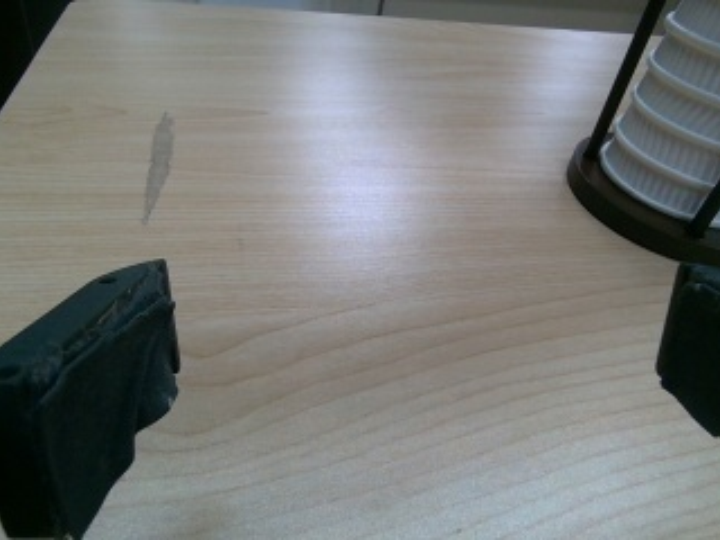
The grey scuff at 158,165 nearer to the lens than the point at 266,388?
no
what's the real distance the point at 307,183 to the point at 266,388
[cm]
10.8 cm
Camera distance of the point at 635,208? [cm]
21.7 cm
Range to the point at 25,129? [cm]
22.3 cm
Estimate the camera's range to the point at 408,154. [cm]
25.0 cm
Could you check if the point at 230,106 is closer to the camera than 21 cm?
no
